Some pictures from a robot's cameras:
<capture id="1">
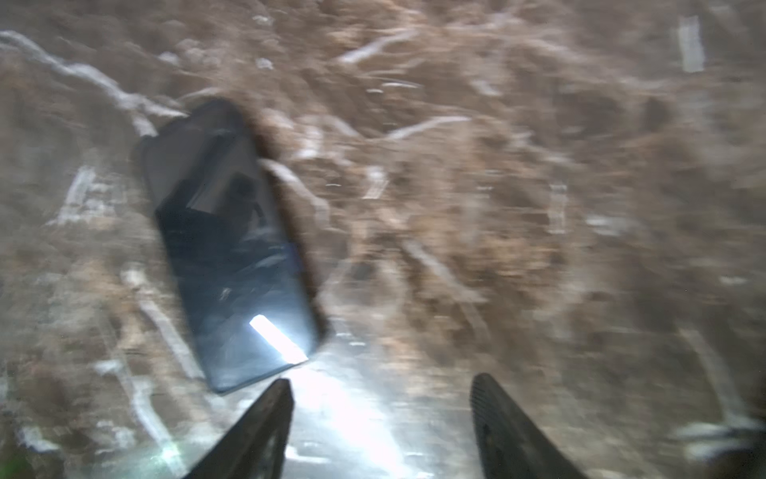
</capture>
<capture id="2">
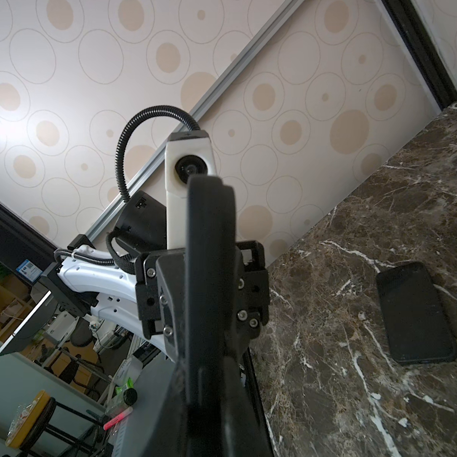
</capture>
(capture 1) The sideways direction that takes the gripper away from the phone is right.
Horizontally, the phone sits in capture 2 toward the right.
